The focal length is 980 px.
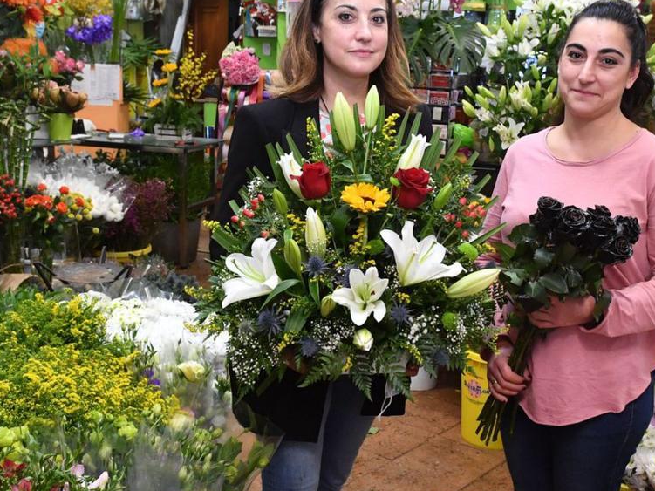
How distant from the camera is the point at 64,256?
4.31 meters

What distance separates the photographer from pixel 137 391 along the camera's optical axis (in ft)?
6.58

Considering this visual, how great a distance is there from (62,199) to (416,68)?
6.03ft

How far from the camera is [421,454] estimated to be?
3.98 m

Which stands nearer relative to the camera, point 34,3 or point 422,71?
point 422,71

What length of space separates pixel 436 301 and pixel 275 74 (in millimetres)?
953

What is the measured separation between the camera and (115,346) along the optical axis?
7.64 ft

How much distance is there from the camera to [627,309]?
2002 millimetres

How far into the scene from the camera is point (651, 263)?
6.81 feet

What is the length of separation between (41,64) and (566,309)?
310cm

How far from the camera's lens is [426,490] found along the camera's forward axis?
12.0 ft

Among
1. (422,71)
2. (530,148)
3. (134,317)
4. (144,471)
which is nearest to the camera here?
(144,471)

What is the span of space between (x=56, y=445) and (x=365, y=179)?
0.72 metres

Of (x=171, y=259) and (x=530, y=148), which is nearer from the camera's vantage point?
(x=530, y=148)

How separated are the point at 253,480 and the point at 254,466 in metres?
0.05

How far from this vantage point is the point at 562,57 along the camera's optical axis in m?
2.14

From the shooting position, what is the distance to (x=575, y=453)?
2.10 metres

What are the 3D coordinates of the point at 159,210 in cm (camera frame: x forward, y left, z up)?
(591, 100, 21)

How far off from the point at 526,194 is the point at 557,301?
271mm

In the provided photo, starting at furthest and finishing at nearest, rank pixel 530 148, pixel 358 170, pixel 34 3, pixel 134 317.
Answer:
pixel 34 3 > pixel 134 317 > pixel 530 148 > pixel 358 170

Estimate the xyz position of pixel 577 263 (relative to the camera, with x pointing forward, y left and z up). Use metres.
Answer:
(1.92, -0.50, -0.04)

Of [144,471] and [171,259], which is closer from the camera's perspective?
[144,471]

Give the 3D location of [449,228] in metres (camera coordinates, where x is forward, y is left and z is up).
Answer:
(1.91, -0.24, 0.03)
